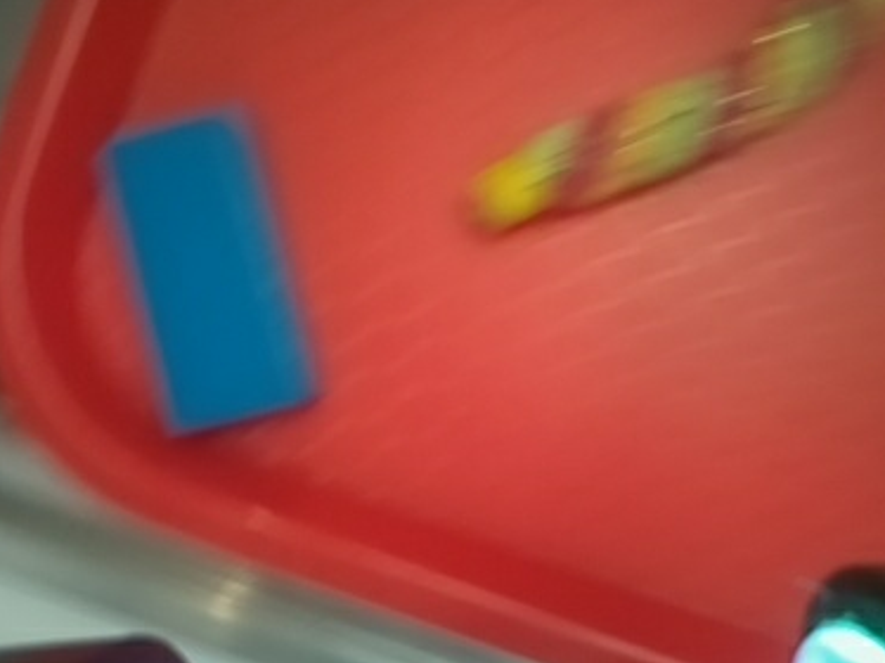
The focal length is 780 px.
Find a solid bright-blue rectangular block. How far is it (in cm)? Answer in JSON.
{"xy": [185, 181], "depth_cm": 16.5}
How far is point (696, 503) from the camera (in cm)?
18.2
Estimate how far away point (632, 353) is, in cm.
18.2
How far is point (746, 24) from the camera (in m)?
0.181
